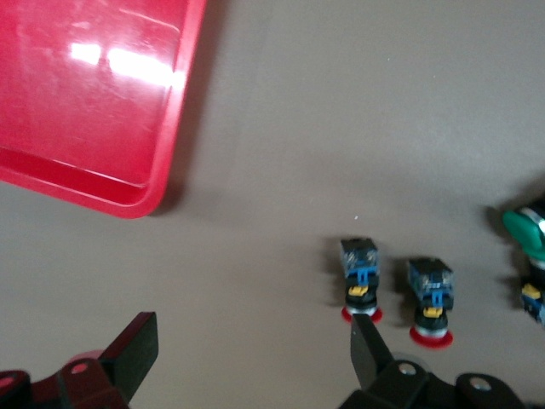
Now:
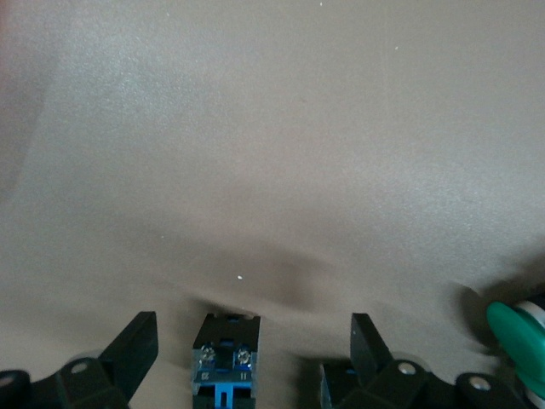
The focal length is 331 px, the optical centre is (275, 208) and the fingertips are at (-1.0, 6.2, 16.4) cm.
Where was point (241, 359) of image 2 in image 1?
[369, 257]
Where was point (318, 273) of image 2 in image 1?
[401, 210]
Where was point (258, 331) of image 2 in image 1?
[373, 243]
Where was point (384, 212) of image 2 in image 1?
[435, 170]
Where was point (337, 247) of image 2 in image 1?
[410, 193]
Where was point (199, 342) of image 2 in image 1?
[345, 250]
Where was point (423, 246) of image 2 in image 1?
[460, 186]
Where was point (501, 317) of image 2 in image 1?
[511, 220]
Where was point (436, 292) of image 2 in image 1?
[470, 212]
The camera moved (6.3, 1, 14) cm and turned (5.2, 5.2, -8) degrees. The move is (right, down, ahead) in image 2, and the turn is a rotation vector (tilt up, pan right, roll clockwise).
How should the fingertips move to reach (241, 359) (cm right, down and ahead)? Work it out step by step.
Match in image 1: (369, 257)
Lens distortion: small
With the camera's turn undone = (369, 257) rotated by (-5.2, -5.2, 8) degrees = (329, 297)
Parallax in x = 329 - 241 = 88 px
Pixels from centre = 329 - 275 = 54 px
Depth = (focal length * move right - pixels from centre * move ahead) / parallax = (331 * 6.3 - 54 * 14) / 88 = (2085.3 - 756) / 88 = 1329.3 / 88 = 15.1 cm
Right of the camera = (x - centre x) * depth / focal length = (241 - 275) * 15.1 / 331 = -1.6 cm
Down from the camera = (y - centre y) * depth / focal length = (359 - 208) * 15.1 / 331 = 6.9 cm
Offset = (right, down, depth) - fingertips = (-1.6, 6.9, 15.1) - (-1.0, 6.2, 16.4) = (-0.6, 0.7, -1.3) cm
Between the fingers? yes
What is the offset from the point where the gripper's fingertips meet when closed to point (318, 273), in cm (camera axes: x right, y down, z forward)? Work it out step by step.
Match in image 1: (401, 210)
Lens distortion: small
With the camera's turn undone = (401, 210) rotated by (-5.2, -5.2, 8) degrees = (365, 255)
Parallax in x = 365 - 318 = 47 px
Pixels from centre = 365 - 275 = 90 px
Depth = (focal length * move right - pixels from centre * move ahead) / parallax = (331 * 6.3 - 90 * 14) / 47 = (2085.3 - 1260) / 47 = 825.3 / 47 = 17.6 cm
Right of the camera = (x - centre x) * depth / focal length = (318 - 275) * 17.6 / 331 = 2.3 cm
Down from the camera = (y - centre y) * depth / focal length = (273 - 208) * 17.6 / 331 = 3.5 cm
Offset = (right, down, depth) - fingertips = (2.3, 3.5, 17.6) - (-1.0, 6.2, 16.4) = (3.3, -2.7, 1.2) cm
Between the fingers? no
